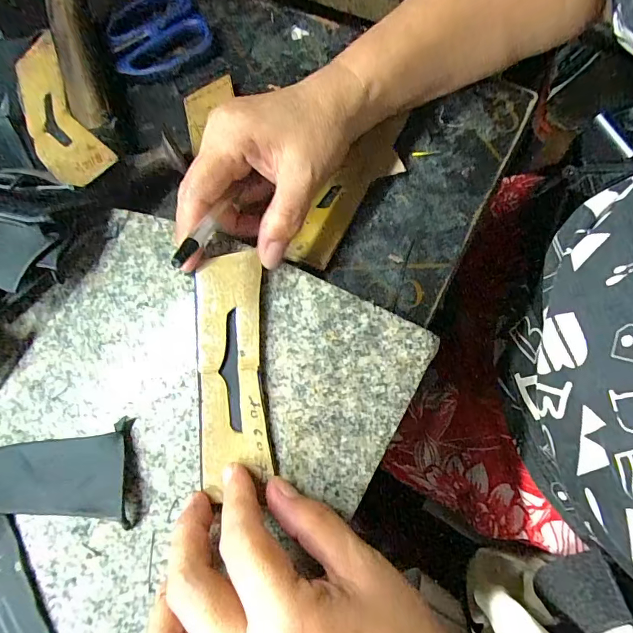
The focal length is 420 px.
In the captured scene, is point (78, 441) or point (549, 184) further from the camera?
point (549, 184)

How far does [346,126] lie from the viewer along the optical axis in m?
0.24

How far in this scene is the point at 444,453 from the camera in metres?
0.39

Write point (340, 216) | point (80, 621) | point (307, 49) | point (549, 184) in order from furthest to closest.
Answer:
1. point (549, 184)
2. point (307, 49)
3. point (340, 216)
4. point (80, 621)

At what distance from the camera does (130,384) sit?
23.4 cm

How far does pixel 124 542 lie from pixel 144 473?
0.107 feet

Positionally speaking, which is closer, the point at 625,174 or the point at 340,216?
the point at 340,216

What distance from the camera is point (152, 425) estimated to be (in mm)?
225

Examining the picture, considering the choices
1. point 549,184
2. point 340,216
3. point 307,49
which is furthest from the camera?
point 549,184

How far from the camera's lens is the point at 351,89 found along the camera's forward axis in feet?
0.79

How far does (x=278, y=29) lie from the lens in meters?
0.33

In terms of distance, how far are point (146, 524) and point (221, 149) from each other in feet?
0.63

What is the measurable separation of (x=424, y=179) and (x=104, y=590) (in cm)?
28.9

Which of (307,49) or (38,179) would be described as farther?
(307,49)

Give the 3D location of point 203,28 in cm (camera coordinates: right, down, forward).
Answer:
(-8.7, -22.1, 32.9)

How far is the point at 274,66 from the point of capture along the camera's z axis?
0.32 meters

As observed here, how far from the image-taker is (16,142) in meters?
0.31

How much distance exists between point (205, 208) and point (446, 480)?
0.32 meters

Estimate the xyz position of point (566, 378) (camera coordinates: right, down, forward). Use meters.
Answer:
(0.164, 0.041, 0.274)

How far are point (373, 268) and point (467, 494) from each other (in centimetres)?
23.6

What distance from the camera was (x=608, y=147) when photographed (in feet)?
1.09

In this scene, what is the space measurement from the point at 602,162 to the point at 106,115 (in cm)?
37.3

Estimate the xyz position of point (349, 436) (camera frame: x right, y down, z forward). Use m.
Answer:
(0.017, 0.061, 0.214)
